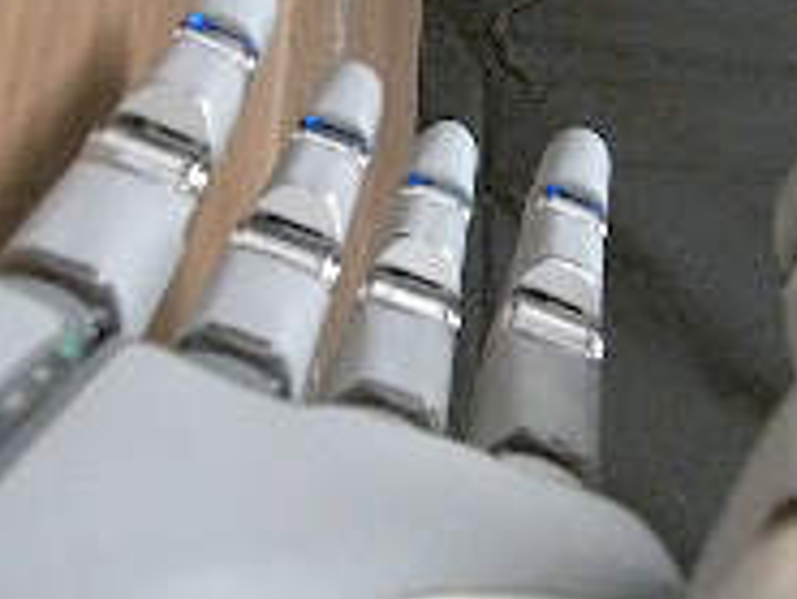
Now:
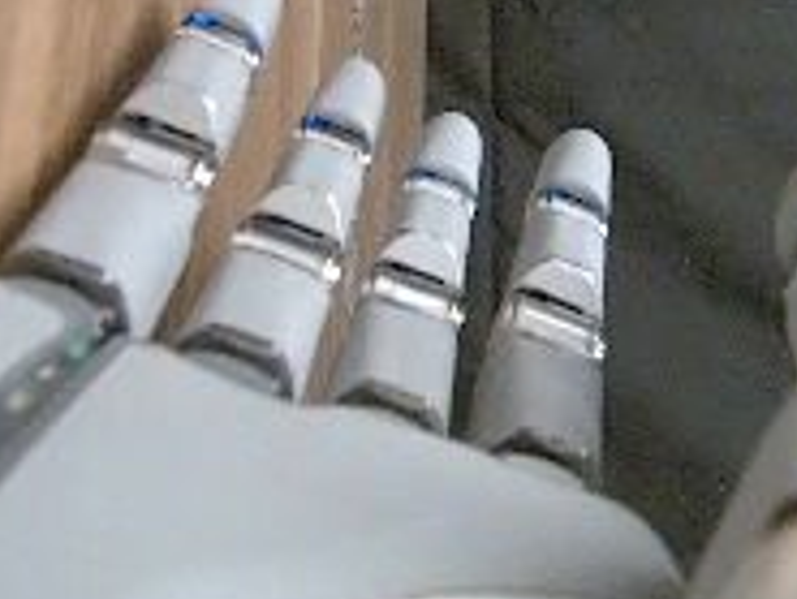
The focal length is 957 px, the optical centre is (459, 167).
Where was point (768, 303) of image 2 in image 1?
[770, 395]
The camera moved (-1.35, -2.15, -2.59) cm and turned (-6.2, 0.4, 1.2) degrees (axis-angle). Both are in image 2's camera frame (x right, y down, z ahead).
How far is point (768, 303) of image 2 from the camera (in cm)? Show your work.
Same point in image 1: (770, 395)
Lens distortion: small, but non-square pixels can throw off triangulation
Depth by eye ≈ 62.9 cm
